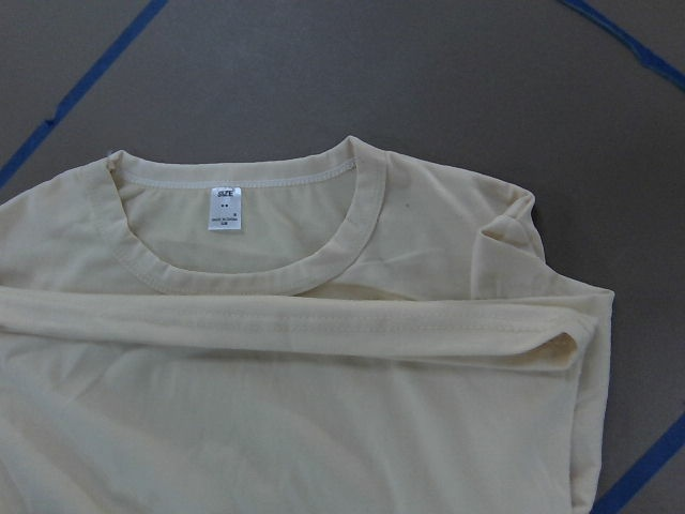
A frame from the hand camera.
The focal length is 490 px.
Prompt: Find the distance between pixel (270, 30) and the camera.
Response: ~31.1cm.

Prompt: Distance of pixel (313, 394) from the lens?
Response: ~27.8cm.

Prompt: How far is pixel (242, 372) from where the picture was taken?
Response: ~28.6cm.

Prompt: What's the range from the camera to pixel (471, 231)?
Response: ~27.8cm.

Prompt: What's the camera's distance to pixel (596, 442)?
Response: ~25.1cm.

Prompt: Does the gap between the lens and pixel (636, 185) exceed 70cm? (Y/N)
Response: N.

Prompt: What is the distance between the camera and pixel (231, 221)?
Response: ~30.0cm.

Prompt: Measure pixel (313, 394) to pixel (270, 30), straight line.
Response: ~22.4cm.

